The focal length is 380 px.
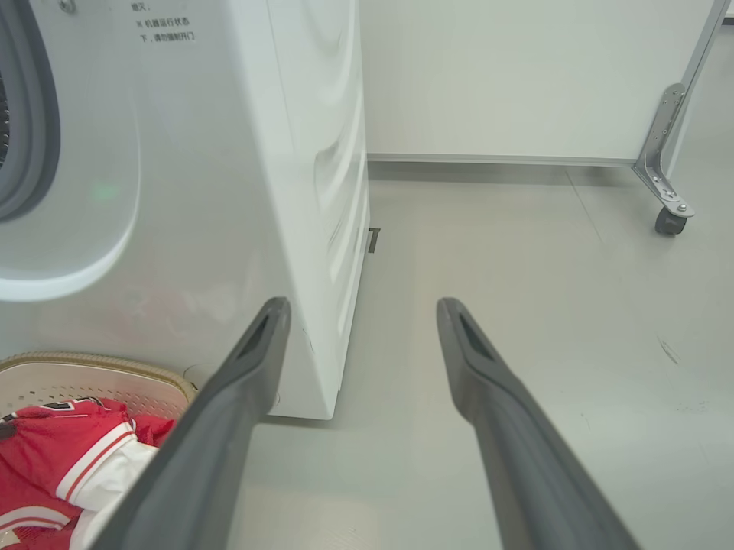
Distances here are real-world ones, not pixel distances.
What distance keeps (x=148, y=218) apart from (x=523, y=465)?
279 mm

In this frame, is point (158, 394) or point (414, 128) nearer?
point (158, 394)

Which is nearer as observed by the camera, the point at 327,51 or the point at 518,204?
the point at 327,51

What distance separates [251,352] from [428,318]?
545 millimetres

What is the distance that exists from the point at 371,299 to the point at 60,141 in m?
0.478

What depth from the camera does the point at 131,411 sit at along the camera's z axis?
402 millimetres

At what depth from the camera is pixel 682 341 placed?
55.1 centimetres

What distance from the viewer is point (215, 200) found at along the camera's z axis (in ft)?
0.817

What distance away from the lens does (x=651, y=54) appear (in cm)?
69.2

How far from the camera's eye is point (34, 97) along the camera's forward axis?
229 mm

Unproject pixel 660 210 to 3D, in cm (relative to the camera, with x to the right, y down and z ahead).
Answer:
(56.3, -12.4, 74.2)

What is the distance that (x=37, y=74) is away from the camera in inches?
8.70

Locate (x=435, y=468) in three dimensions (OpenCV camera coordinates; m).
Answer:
(0.080, 0.228, 0.427)

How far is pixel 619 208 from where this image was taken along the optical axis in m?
0.826

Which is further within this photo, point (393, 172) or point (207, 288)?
point (393, 172)

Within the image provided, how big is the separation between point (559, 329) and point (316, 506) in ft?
1.420

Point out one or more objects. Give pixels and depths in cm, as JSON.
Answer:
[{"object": "small black text sticker", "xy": [162, 23], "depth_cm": 18.5}, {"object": "grey gasket", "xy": [24, 152], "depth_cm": 25.3}, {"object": "caster", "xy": [670, 221], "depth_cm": 72.0}, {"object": "pale partition", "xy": [532, 77], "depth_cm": 74.4}]

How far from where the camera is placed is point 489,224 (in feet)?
2.648
